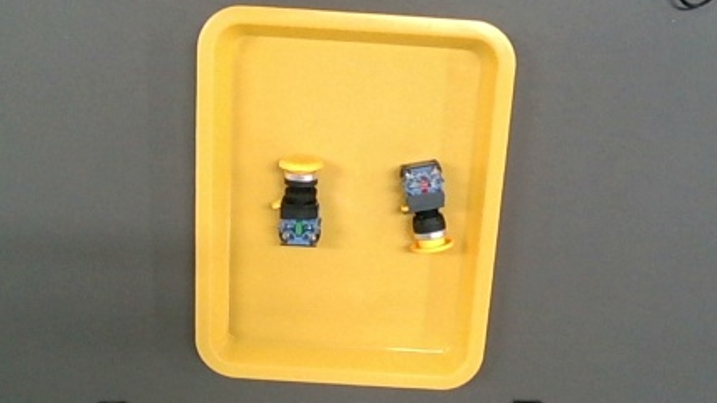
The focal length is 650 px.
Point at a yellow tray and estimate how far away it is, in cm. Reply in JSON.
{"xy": [366, 92], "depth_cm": 57.1}
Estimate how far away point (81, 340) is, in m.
0.628
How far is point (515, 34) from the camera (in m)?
0.559
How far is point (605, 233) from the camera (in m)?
0.596
